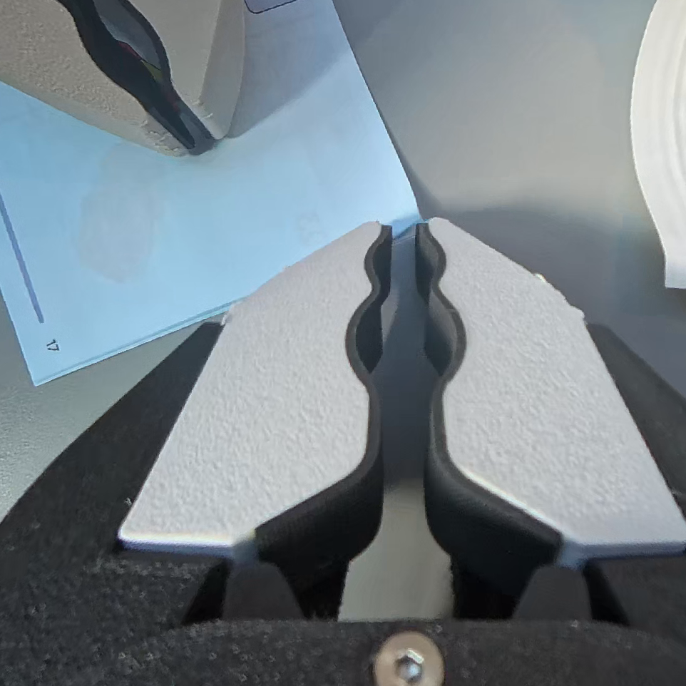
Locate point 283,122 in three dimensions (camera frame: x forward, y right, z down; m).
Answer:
(0.148, -0.015, -0.060)

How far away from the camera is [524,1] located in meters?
0.147

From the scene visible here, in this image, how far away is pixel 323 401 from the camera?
8.3cm

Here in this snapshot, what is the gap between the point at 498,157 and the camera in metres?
0.147

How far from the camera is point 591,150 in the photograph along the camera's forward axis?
0.146m

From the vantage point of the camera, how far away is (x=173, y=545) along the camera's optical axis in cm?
6.8

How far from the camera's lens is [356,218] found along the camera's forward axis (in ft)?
0.481

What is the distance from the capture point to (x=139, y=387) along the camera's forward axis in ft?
0.286

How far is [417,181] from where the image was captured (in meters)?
0.147

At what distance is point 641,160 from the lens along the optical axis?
0.142 meters

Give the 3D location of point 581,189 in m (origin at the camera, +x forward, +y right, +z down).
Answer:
(0.146, 0.066, -0.043)
